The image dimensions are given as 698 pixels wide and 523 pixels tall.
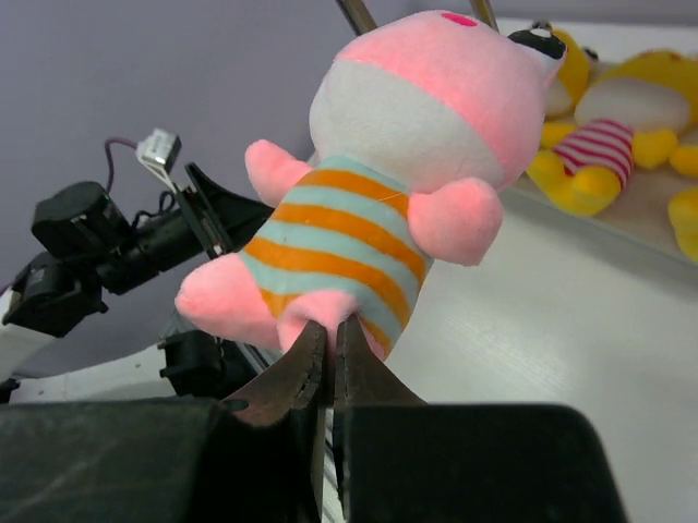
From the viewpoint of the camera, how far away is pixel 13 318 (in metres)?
0.437

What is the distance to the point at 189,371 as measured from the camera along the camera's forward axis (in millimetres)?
585

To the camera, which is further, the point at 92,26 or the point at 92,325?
the point at 92,325

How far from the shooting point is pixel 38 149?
0.643 meters

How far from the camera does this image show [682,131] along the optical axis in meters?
0.388

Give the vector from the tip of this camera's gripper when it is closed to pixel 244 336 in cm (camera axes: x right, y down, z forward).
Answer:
(-3.6, 0.8, 1.6)

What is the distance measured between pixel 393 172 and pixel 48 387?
2.016 ft

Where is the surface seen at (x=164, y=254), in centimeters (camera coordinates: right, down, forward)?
(-19.8, -1.1, 45.5)

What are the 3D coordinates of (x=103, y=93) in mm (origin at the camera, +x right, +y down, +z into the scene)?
(-383, -265, 658)

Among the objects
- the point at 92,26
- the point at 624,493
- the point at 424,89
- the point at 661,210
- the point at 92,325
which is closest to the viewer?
the point at 424,89

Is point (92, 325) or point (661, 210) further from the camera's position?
point (92, 325)

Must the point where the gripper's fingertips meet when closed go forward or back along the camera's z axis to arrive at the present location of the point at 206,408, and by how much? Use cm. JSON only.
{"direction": "back", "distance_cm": 11.5}

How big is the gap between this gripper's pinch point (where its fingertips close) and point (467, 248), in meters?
0.052

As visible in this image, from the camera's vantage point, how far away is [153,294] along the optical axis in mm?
866

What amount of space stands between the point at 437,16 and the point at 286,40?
71.2cm

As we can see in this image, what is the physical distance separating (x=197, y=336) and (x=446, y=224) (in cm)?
54.7

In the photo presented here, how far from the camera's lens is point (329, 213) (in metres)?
0.150

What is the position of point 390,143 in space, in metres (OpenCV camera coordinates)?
(0.014, -0.042, 0.150)

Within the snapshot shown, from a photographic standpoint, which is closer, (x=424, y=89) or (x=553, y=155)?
(x=424, y=89)

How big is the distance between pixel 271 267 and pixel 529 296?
17.32 inches

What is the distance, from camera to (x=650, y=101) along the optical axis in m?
0.394

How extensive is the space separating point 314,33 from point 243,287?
78.2 cm

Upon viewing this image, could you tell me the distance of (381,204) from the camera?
15.2 cm

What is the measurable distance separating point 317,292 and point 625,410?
414 mm

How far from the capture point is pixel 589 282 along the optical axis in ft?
1.600

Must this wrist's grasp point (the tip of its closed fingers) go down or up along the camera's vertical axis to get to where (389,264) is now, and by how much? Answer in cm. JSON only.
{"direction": "up", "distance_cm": 1.9}

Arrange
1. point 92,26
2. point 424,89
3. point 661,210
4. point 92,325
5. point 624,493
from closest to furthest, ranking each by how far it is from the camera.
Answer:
point 424,89
point 624,493
point 661,210
point 92,26
point 92,325
